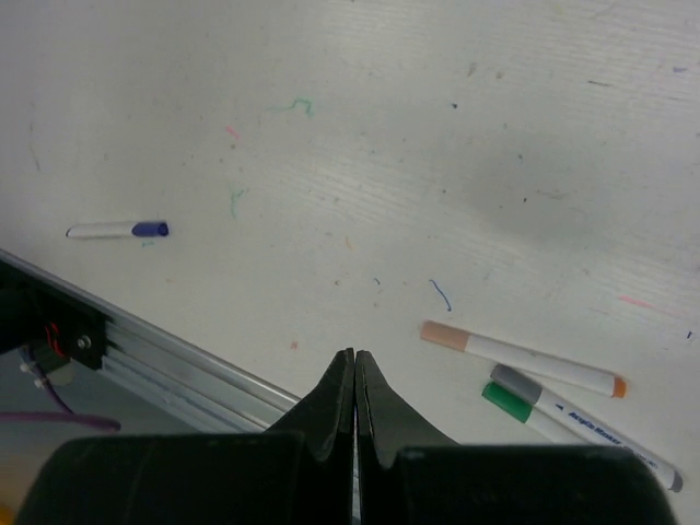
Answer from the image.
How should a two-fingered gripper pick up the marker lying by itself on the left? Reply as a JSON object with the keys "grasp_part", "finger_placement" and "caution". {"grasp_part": "middle of the white barrel", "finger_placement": "one finger on each long side, closing across the barrel", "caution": "it lies near the table edge, so avoid rolling it off"}
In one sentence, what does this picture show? A black gripper is held over a scuffed white table with a lone marker on the left and a group of three markers at the lower right, with a metal rail along the table's edge.
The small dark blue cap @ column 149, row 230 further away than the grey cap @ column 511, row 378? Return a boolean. True
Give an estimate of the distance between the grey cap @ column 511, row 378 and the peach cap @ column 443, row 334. ~50 mm.
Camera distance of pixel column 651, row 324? ~236 mm.
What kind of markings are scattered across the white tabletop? Small stray scribbles, dots and smudges in colours such as green, blue and red are scattered across it.
